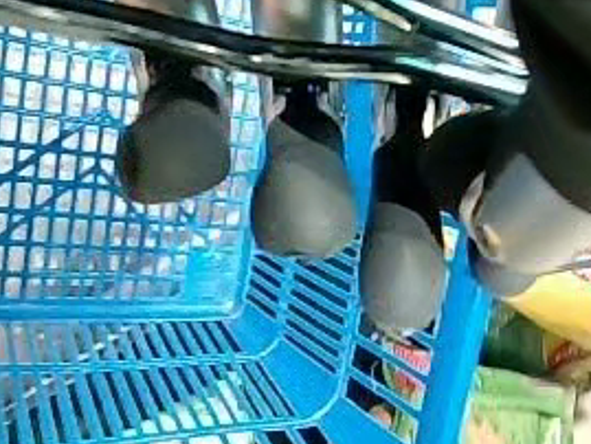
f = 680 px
### depth check: the spot at pixel (513, 416) beyond the spot at pixel (556, 31)?
Yep.

### What's the depth to the spot at pixel (583, 442), in centimetres? Roughly is fine. Just the number.
73

### how far the spot at pixel (583, 442) from the spot at pixel (458, 328)
I need it in centimetres. Roughly is fine. Just the number.
54

### Quick sanity check: the spot at pixel (480, 73) more than 8cm out from the camera?
Yep.

